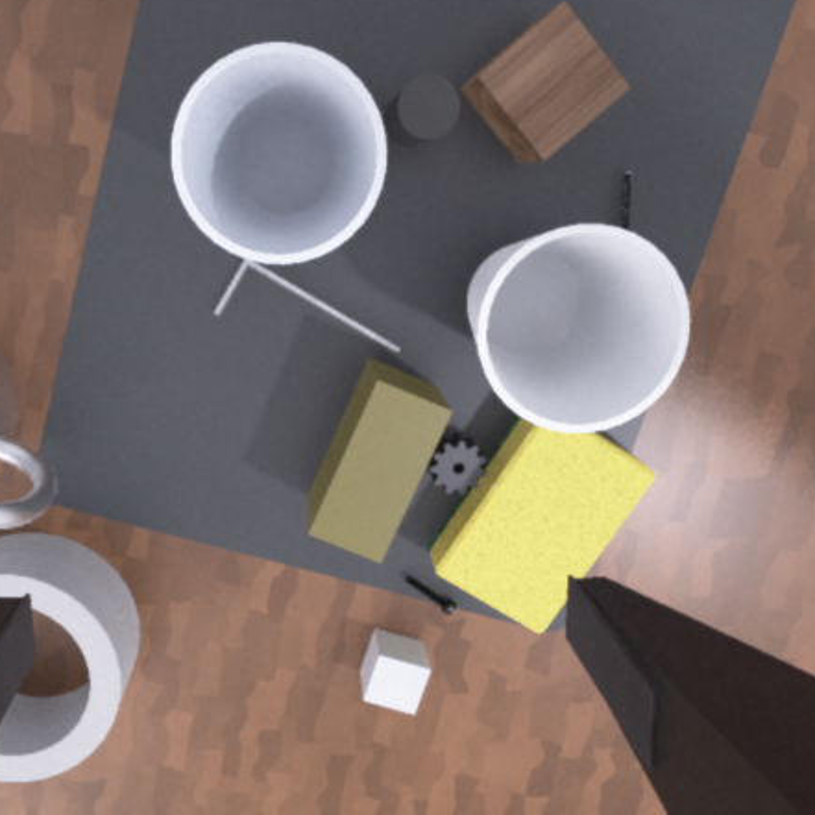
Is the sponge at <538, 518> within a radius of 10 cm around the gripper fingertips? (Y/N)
N
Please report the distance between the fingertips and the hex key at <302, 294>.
I estimate 29.5 cm.
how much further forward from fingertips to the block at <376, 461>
24.8 cm in the pointing direction.
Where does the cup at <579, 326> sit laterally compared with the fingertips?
13.1 cm to the right, more or less.
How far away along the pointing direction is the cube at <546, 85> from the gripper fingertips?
25.3 cm forward.
